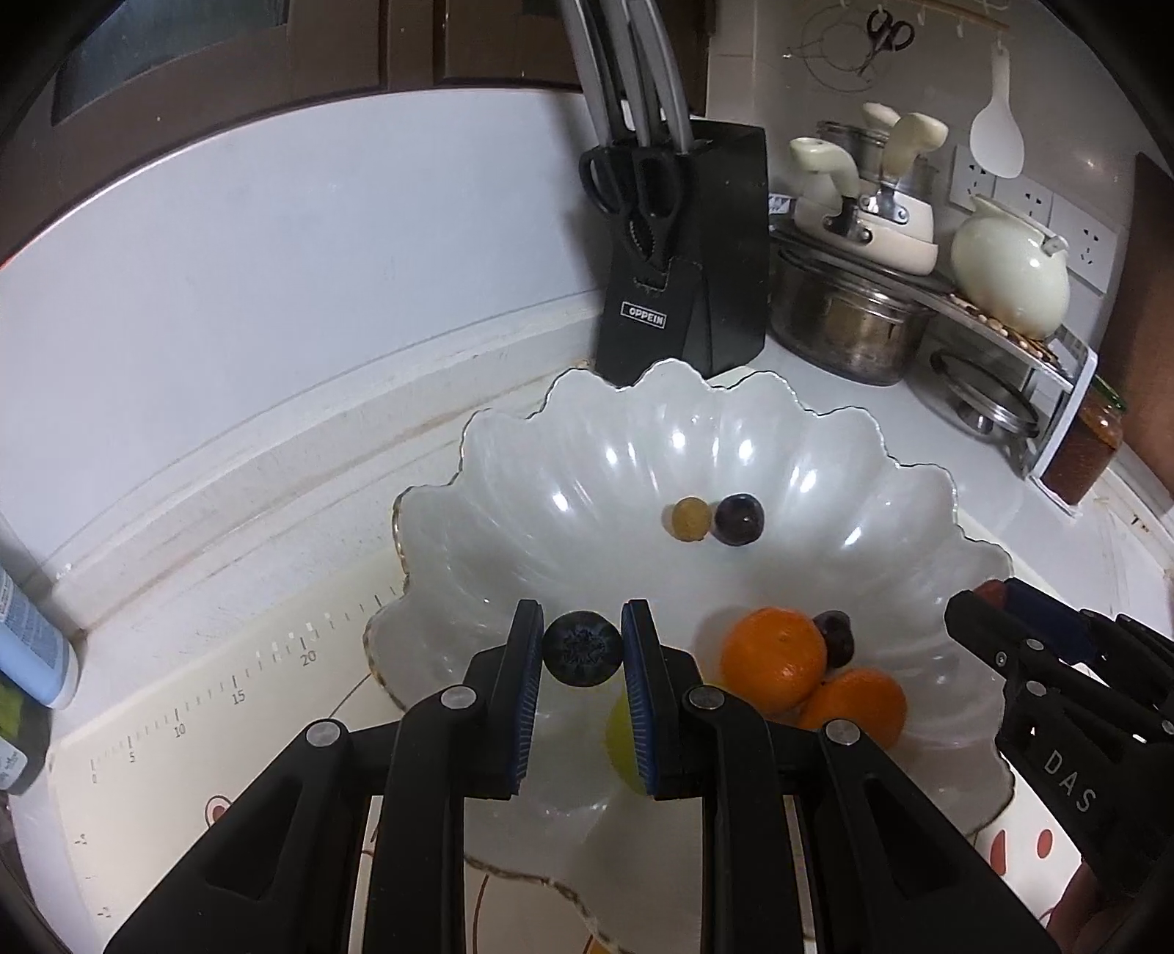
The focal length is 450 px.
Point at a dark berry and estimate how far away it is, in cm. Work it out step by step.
Location: (580, 643)
Endpoints: (582, 610), (582, 686)
Size in the image = 686 - 610 = 76 px
True size ≈ 2.0 cm
Depth = focal length · true size / size in the image = 450 · 2.0 / 76 = 11.8 cm
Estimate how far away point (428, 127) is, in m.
0.20
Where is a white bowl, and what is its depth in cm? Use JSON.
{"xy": [552, 511], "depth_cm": 23.2}
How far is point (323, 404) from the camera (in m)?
0.27
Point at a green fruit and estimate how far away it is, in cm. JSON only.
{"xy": [617, 737], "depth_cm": 13.4}
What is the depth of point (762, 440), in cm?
25.4
